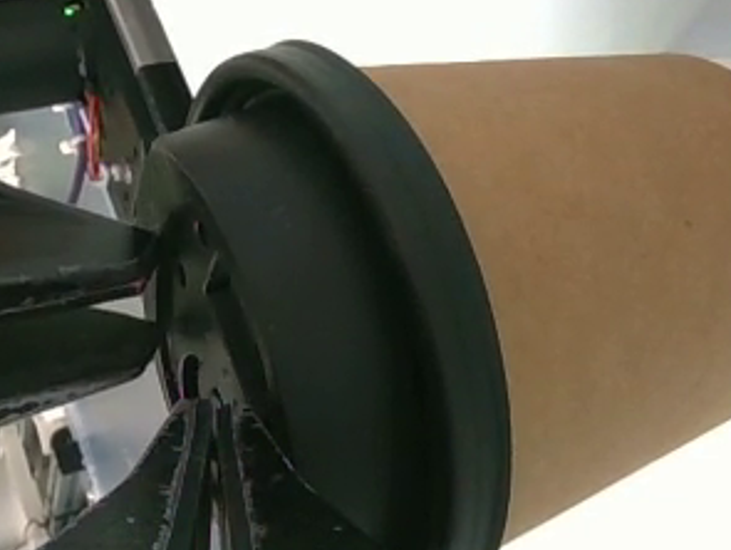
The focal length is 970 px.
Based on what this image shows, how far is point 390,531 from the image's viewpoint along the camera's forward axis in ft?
0.43

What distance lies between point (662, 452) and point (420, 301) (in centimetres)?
6.3

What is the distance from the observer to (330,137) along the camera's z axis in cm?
13.0

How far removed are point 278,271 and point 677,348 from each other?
61 mm

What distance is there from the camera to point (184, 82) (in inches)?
17.45

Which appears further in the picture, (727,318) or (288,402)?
(727,318)

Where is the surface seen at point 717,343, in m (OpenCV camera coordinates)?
(0.052, 0.010, 0.154)

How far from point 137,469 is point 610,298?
0.226 feet

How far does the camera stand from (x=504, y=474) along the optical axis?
130mm

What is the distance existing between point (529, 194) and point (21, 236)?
0.260 ft

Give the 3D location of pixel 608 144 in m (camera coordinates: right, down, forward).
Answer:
(0.035, -0.019, 0.148)

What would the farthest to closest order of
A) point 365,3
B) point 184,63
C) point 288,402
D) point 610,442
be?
point 184,63 → point 365,3 → point 610,442 → point 288,402

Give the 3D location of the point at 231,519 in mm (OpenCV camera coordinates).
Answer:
(-14, 25, 100)

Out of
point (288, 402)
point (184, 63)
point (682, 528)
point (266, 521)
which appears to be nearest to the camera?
point (266, 521)

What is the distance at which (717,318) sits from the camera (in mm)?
152

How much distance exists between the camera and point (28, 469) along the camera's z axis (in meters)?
1.08

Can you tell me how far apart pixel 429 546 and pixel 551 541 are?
0.14 m

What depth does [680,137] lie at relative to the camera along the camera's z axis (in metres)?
0.16

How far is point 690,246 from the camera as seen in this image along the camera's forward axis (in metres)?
0.15

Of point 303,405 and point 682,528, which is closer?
point 303,405

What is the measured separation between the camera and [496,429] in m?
0.13

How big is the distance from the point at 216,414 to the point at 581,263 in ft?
0.18
